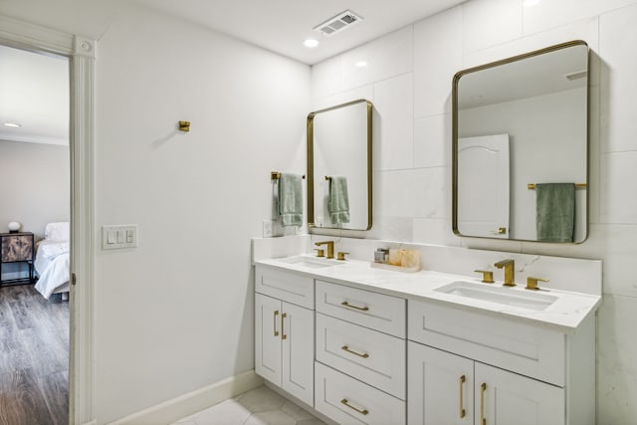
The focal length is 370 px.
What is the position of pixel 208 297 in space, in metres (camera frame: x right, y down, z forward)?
(-0.69, 0.53, 2.31)

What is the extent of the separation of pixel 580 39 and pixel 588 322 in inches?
48.4

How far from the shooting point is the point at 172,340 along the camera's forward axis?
7.07 ft

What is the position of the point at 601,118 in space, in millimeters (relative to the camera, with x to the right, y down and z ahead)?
(1224, -405, 1600)

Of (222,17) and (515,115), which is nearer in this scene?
(515,115)

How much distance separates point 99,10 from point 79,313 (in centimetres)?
151

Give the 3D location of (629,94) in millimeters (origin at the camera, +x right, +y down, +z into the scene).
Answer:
(1290, -491, 1534)

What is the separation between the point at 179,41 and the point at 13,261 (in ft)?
18.7

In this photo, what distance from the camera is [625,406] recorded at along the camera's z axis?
154cm

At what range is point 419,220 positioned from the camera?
2238mm

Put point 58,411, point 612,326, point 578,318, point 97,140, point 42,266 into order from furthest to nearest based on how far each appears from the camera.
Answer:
point 42,266 → point 58,411 → point 97,140 → point 612,326 → point 578,318

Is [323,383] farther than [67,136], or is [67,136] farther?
[67,136]

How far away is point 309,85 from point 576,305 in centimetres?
225

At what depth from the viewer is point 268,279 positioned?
2432mm

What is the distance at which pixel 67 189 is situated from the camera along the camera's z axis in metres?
6.78

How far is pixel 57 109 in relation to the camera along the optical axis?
13.9ft

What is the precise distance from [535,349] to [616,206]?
2.49 feet

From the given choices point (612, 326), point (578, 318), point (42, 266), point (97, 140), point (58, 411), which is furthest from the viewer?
point (42, 266)

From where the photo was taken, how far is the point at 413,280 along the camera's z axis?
6.31ft

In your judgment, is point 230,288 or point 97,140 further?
point 230,288

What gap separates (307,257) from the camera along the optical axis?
273 centimetres

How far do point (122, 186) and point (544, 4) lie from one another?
2.28 m

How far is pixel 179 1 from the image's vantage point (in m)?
1.99
